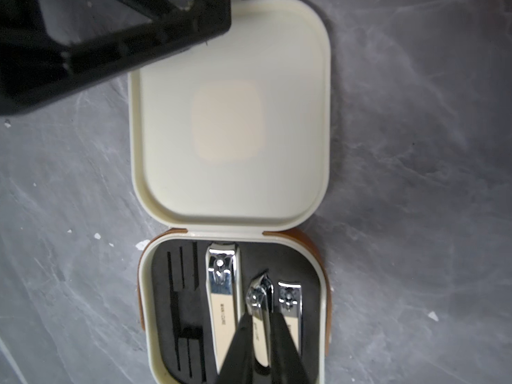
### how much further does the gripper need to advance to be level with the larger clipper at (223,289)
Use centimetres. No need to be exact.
Roughly 3 centimetres.

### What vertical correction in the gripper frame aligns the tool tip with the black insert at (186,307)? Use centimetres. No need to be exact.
Down by 3 centimetres.

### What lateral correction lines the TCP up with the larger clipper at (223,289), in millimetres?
Left by 15 millimetres.

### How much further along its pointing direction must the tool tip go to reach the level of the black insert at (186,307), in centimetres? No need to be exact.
Roughly 3 centimetres.

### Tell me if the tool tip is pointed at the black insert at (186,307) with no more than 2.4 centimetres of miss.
No.

